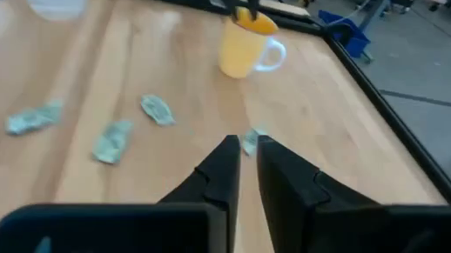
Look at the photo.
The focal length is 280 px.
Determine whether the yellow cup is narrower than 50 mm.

no

